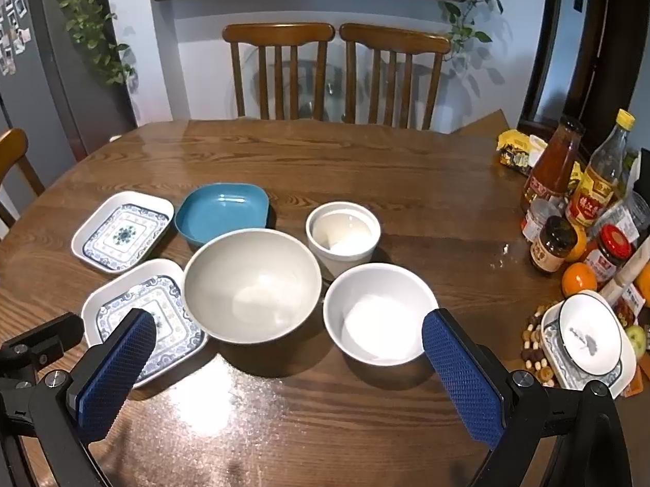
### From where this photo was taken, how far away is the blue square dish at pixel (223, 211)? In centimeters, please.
About 45.0 centimeters

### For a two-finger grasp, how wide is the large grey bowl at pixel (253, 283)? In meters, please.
About 0.137 meters

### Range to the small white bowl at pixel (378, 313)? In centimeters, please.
About 32.2 centimeters

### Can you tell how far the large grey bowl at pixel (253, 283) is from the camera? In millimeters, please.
About 354 millimeters

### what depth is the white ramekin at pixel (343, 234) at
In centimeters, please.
About 37.0 centimeters

